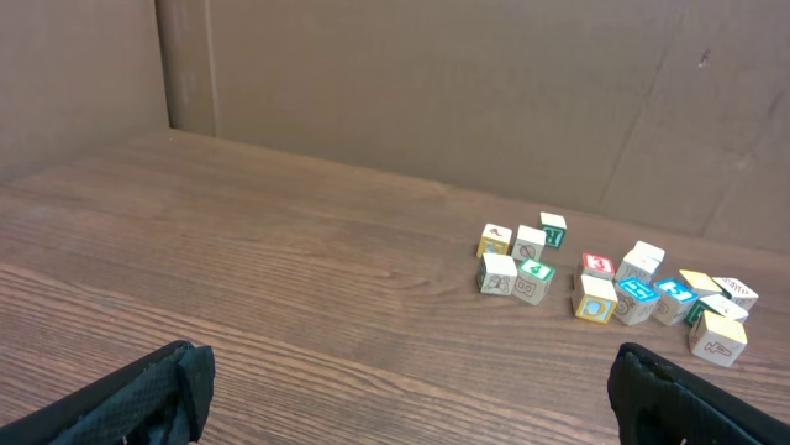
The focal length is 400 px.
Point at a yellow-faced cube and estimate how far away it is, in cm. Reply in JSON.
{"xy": [594, 298], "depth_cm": 37.2}
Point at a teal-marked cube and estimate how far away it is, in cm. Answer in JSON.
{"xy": [552, 221], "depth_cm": 48.8}
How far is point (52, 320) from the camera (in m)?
0.30
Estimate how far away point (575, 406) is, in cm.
29.5
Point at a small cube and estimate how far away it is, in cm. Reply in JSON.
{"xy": [717, 338], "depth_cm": 34.4}
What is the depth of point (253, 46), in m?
0.65
